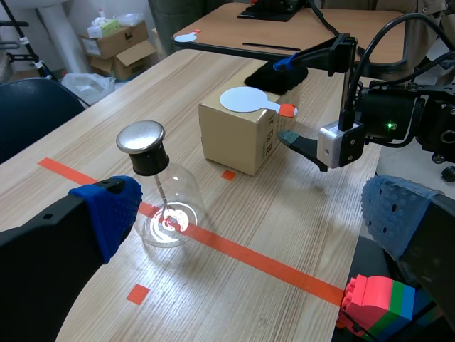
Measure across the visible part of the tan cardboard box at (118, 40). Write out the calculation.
Actual size ~ 50.6 cm
Endpoints: (84, 48), (148, 35)
Apparent size = sqrt((148 - 84)**2 + (48 - 35)**2) = 65 px
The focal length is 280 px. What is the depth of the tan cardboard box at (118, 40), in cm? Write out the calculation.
Distance from the camera = focal length * actual size / apparent size = 280 * 50.6 / 65 = 218.0 cm
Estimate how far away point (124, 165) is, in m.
0.48
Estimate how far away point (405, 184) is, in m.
0.09
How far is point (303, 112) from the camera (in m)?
0.57
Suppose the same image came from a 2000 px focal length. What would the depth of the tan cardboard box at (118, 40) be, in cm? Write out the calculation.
Distance from the camera = focal length * actual size / apparent size = 2000 * 50.6 / 65 = 1556.9 cm
